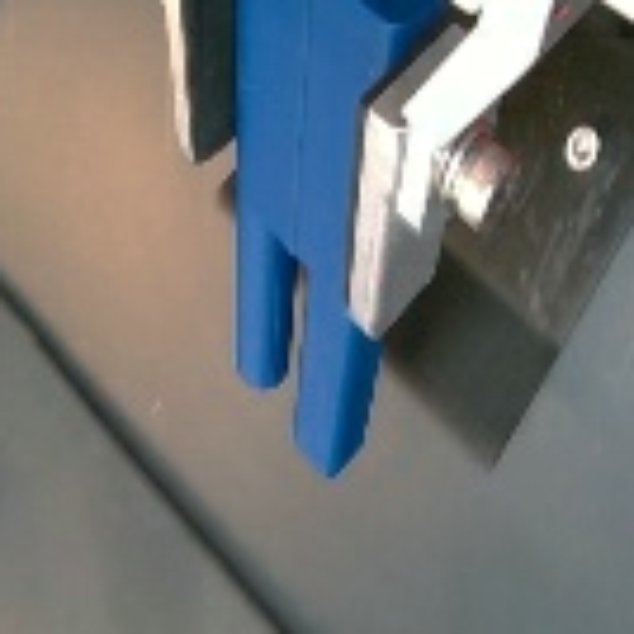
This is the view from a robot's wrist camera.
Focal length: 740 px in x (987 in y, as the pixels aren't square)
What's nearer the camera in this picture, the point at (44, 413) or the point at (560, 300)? The point at (560, 300).
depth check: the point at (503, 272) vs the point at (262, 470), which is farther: The point at (262, 470).
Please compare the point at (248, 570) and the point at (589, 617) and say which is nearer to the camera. The point at (589, 617).
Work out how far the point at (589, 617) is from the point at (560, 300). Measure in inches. 3.5 inches.
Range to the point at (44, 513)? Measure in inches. 13.2 inches.
